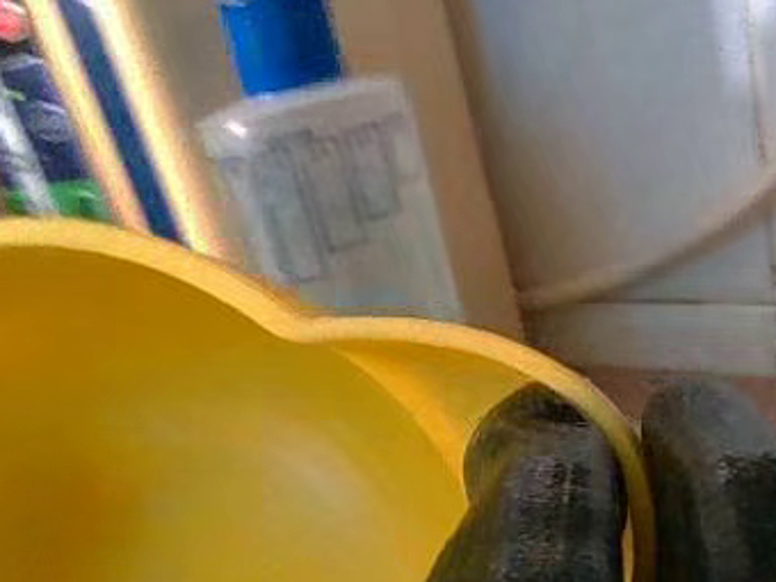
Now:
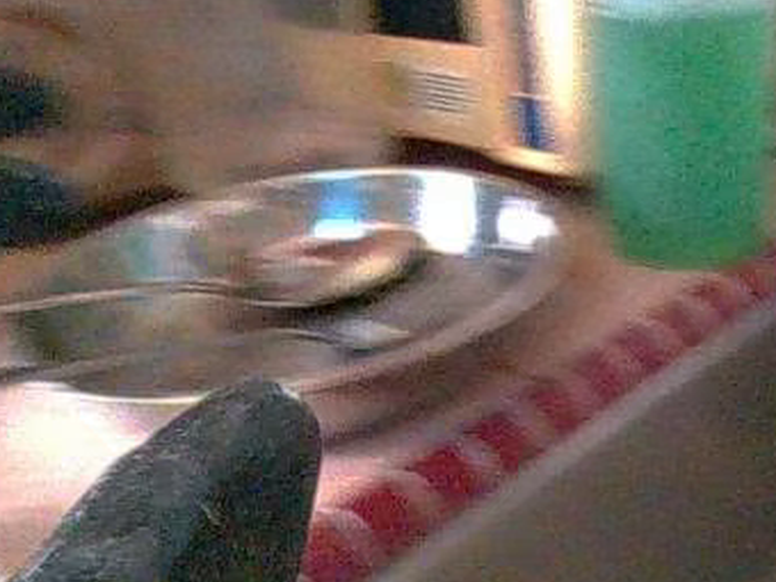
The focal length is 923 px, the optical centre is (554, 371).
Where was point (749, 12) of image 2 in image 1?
hidden
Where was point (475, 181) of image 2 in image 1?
hidden
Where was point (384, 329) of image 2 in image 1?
out of view
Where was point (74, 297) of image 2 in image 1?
out of view
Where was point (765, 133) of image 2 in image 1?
hidden
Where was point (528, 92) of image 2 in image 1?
hidden
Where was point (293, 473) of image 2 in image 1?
on the gripper
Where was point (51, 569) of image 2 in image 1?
on the gripper
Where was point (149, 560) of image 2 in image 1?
on the gripper
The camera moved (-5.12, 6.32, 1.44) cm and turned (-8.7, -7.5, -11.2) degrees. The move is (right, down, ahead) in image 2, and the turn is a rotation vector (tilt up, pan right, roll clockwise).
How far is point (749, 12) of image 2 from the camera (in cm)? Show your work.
Same point in image 1: hidden, so can't triangulate
Depth by eye ≈ 28.4 cm
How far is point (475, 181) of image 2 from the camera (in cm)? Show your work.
Same point in image 1: hidden, so can't triangulate
Depth by eye ≈ 32.2 cm
